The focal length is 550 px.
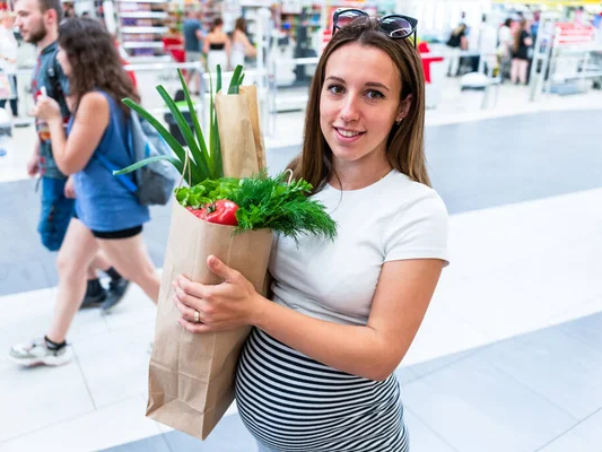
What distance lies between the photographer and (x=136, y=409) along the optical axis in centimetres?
225

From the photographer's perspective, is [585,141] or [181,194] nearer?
[181,194]

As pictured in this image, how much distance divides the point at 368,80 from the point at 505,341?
219 cm

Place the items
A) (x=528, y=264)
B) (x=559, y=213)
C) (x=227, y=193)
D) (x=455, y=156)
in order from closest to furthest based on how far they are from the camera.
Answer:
(x=227, y=193) < (x=528, y=264) < (x=559, y=213) < (x=455, y=156)

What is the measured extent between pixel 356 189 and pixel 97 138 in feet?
4.53

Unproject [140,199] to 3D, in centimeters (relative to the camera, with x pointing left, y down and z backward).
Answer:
(66, -11, -228)

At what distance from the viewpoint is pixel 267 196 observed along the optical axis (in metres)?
0.93

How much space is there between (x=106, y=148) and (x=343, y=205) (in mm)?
1419

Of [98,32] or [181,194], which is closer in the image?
[181,194]

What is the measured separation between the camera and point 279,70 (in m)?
9.88

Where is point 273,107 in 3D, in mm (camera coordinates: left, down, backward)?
(334, -1461, -6835)

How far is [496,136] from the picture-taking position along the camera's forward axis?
716 cm

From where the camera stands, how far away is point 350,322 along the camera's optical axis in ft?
3.51

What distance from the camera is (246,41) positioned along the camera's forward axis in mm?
8532

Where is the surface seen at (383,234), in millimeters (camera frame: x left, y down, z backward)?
(-153, 16, -1018)

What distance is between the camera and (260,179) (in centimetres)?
101

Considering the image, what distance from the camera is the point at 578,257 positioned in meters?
3.79

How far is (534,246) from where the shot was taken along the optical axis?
3.96m

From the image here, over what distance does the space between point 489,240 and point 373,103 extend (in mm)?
3295

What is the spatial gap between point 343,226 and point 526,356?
6.61ft

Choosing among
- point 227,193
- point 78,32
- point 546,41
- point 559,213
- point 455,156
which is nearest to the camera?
point 227,193

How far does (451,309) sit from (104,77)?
2.13 m

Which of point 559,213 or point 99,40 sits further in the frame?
point 559,213
